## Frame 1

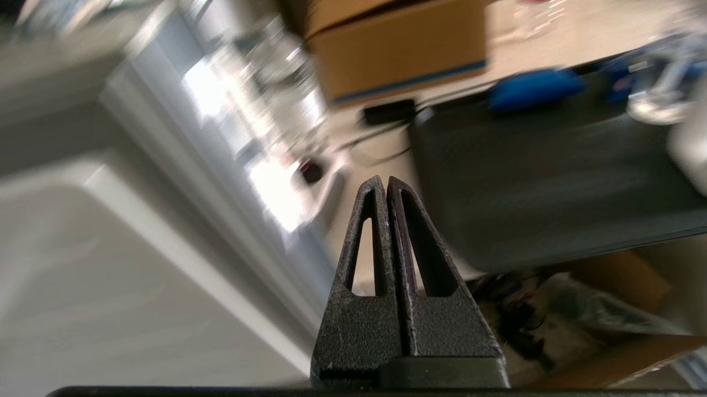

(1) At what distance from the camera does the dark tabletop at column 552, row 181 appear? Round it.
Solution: 41 cm
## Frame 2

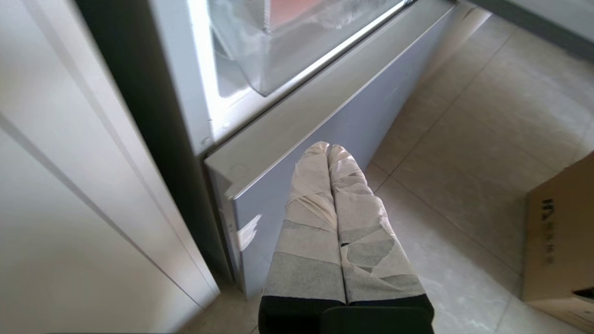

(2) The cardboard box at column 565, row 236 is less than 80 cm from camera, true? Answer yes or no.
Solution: no
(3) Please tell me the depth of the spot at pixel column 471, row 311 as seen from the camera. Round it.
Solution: 105 cm
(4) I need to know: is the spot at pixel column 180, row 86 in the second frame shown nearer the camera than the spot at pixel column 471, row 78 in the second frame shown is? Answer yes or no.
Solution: yes
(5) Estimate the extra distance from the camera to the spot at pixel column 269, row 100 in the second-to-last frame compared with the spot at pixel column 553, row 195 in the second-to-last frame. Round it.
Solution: 13 cm
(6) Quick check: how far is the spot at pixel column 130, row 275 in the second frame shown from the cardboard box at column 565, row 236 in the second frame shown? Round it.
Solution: 129 cm
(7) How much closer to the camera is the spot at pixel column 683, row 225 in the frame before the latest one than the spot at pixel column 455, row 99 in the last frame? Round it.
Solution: 131 cm
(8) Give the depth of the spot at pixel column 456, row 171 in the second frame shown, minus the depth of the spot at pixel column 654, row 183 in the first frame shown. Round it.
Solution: 101 cm
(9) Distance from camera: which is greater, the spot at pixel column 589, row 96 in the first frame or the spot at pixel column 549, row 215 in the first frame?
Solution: the spot at pixel column 589, row 96 in the first frame
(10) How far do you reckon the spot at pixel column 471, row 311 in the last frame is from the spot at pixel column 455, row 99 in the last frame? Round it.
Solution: 107 cm
